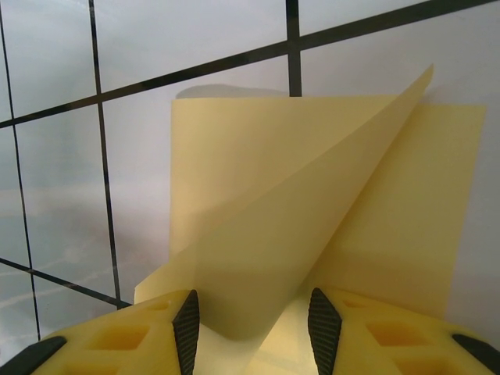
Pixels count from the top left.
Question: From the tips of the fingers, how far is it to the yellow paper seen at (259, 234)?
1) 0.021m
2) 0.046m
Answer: 1

